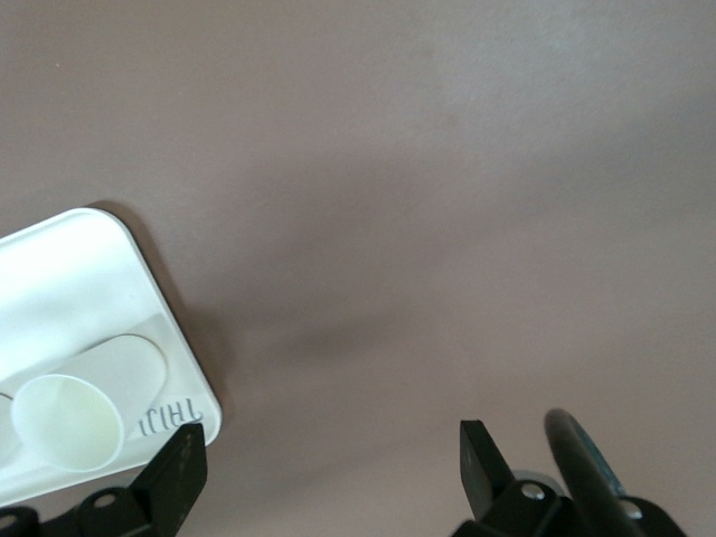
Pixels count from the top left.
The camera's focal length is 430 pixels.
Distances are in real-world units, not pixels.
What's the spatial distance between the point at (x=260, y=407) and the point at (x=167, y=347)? Around 3.6 inches
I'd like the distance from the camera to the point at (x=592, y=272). Around 12.4 inches
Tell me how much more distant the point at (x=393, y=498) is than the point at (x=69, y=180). Around 2.5 inches
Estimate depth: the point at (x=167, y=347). Around 13.8 inches
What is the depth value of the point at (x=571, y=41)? Around 10.8 inches
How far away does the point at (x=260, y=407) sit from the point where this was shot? Around 14.4 inches
